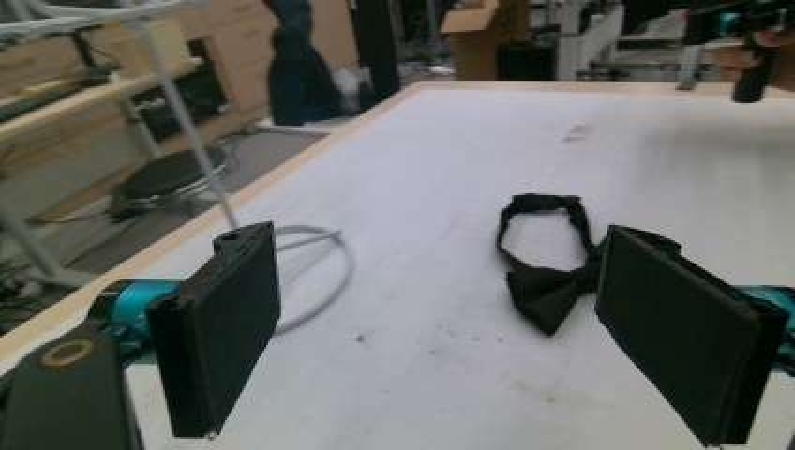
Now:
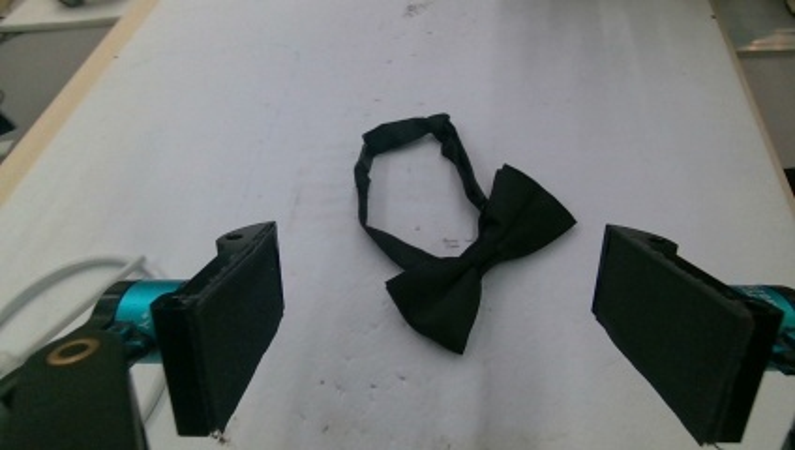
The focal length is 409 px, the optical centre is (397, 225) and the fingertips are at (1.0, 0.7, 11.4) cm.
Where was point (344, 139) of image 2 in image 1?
[496, 201]
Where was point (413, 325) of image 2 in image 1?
[519, 308]
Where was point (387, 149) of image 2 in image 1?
[527, 210]
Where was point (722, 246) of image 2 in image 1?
out of view
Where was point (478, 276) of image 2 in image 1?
[576, 290]
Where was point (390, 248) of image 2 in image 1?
[514, 263]
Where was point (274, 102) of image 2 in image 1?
[453, 172]
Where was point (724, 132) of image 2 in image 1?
out of view
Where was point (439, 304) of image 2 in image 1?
[540, 299]
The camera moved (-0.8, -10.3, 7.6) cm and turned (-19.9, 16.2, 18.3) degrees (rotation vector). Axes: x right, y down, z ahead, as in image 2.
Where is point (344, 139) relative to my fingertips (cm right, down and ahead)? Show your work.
Match in image 1: (496, 201)
Lens distortion: small
With the camera's turn undone = (496, 201) rotated by (19.9, -16.2, -18.3) degrees = (346, 39)
Parallax in y = 39 − 139 = -100 px
Pixels from centre = 39 − 225 = -186 px
Depth = (focal length × move down − pixels from centre × move ahead) ÷ parallax = (409 × (-10.3) − (-186) × 7.6) ÷ (-100) = (-4212.7 − (-1413.6)) ÷ (-100) = -2799.1 ÷ (-100) = 28.0 cm
Right of the camera = (x − centre x) × depth ÷ focal length = (344 − 397) × 28.0 ÷ 409 = -3.6 cm
Down from the camera = (y − centre y) × depth ÷ focal length = (139 − 225) × 28.0 ÷ 409 = -5.9 cm
Offset = (right, down, depth) − fingertips = (-3.6, -5.9, 28.0) − (1.0, 0.7, 11.4) = (-4.6, -6.6, 16.6) cm
Between the fingers? no
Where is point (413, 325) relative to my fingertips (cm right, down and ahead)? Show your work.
Match in image 1: (519, 308)
Lens distortion: small
With the camera's turn undone = (519, 308) rotated by (19.9, -16.2, -18.3) degrees = (397, 143)
Parallax in y = 143 − 325 = -182 px
Pixels from centre = 143 − 225 = -82 px
Depth = (focal length × move down − pixels from centre × move ahead) ÷ parallax = (409 × (-10.3) − (-82) × 7.6) ÷ (-182) = (-4212.7 − (-623.2)) ÷ (-182) = -3589.5 ÷ (-182) = 19.7 cm
Right of the camera = (x − centre x) × depth ÷ focal length = (413 − 397) × 19.7 ÷ 409 = 0.8 cm
Down from the camera = (y − centre y) × depth ÷ focal length = (325 − 225) × 19.7 ÷ 409 = 4.8 cm
Offset = (right, down, depth) − fingertips = (0.8, 4.8, 19.7) − (1.0, 0.7, 11.4) = (-0.2, 4.1, 8.3) cm
Between the fingers? no
